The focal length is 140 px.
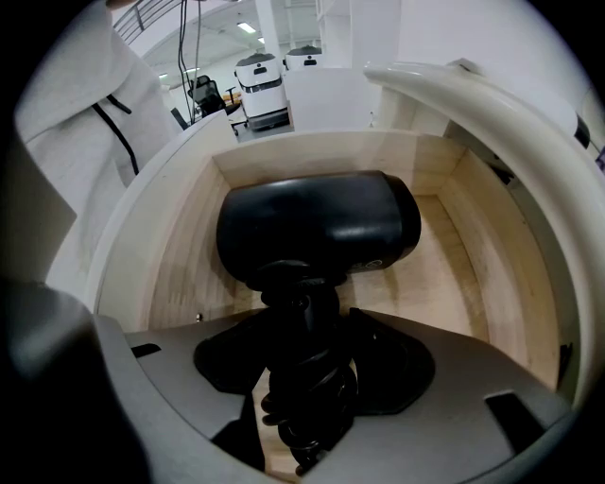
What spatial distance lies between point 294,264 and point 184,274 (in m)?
0.068

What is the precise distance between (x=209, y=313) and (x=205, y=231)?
60 millimetres

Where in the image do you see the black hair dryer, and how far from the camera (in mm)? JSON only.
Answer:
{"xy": [321, 228], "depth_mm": 77}

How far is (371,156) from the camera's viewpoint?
10.8 cm

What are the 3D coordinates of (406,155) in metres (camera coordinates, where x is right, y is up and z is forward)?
(0.093, 0.080, 0.105)

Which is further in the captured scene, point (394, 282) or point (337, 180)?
point (394, 282)

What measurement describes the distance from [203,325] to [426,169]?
22.9 cm

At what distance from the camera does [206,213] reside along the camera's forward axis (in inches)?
3.74

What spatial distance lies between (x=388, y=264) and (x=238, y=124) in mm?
3137

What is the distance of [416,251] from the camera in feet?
0.409

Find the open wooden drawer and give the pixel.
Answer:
(473, 247)

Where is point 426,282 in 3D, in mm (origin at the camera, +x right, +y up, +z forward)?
(115, -39, 109)

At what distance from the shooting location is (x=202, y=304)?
0.262 ft

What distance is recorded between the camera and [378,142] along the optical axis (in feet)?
0.317

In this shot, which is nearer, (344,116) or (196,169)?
(196,169)

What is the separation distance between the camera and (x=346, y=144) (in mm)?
100

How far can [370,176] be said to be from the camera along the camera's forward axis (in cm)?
7.7

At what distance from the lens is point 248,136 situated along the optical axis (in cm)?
179.3

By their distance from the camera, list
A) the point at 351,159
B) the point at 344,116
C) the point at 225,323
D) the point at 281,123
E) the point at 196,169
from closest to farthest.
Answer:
the point at 225,323 < the point at 196,169 < the point at 351,159 < the point at 344,116 < the point at 281,123
